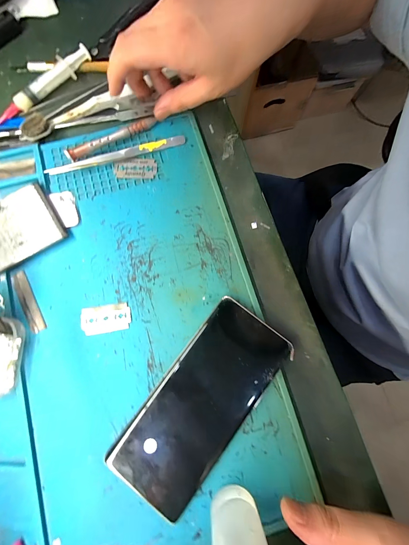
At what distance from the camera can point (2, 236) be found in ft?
0.716

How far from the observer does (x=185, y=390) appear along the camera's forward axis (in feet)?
0.650

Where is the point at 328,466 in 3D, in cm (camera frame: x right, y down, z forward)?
(10.1, 15.8, 19.9)

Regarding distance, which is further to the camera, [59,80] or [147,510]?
[59,80]

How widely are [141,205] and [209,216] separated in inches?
2.64

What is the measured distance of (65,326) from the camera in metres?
0.214

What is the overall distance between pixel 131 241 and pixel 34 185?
0.104 meters

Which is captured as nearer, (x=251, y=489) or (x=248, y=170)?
(x=251, y=489)

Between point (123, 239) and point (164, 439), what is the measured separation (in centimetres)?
17.3

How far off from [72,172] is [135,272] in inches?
4.78

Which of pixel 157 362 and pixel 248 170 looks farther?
pixel 248 170

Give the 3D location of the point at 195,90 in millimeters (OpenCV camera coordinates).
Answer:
(-8, -163, 219)

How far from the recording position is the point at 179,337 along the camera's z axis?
0.214m

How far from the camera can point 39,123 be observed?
0.763ft

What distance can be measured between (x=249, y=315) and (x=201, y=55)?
209 millimetres

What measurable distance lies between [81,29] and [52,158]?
17.6 cm

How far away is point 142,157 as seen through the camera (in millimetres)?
247

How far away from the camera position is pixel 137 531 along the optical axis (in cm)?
18.4

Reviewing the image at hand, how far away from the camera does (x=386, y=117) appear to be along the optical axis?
1100 mm

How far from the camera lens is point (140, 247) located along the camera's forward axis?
230 mm

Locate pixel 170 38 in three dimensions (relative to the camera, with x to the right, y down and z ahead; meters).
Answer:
(-0.025, -0.173, 0.181)
